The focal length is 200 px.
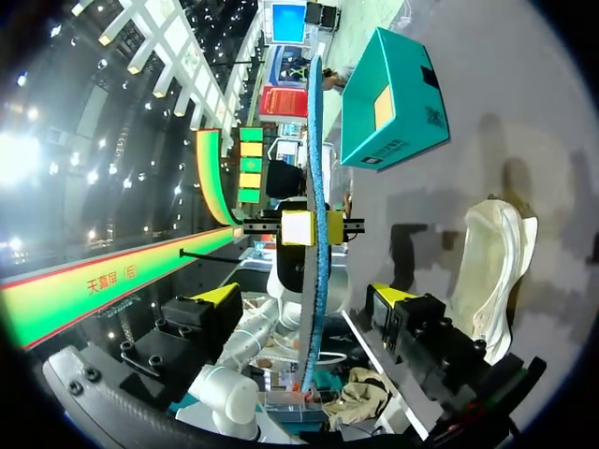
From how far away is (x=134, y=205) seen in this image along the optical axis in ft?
14.336

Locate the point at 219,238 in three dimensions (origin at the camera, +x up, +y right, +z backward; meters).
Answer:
(-0.998, -3.603, -7.908)

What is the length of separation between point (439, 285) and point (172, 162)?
7585 millimetres

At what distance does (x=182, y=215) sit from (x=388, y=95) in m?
7.944

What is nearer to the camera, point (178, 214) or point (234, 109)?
point (178, 214)

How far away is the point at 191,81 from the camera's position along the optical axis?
16.035ft

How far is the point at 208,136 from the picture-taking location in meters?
6.524

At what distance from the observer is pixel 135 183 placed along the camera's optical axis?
4278 mm

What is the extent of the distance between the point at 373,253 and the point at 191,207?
26.463 ft

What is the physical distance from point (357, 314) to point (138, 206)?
259.67 inches

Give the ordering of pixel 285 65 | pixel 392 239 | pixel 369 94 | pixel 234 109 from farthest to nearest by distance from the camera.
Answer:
pixel 234 109 → pixel 285 65 → pixel 369 94 → pixel 392 239

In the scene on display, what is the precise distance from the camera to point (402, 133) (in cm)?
33.9

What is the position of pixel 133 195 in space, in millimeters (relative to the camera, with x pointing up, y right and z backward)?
(613, -5084, -4275)

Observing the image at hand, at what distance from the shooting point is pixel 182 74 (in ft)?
14.310

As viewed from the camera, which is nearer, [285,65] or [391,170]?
[391,170]

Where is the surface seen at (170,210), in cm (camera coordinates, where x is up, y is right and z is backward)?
(20.4, -484.1, -606.3)

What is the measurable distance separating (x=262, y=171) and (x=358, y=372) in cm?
739.9

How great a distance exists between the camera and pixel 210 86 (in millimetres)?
6009

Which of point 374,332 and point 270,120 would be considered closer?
point 374,332

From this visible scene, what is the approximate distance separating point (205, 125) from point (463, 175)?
28.125 ft

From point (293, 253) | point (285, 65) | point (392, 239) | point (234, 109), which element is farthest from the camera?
point (234, 109)

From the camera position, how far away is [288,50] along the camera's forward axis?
231.12 inches

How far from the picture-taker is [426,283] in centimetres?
35.7
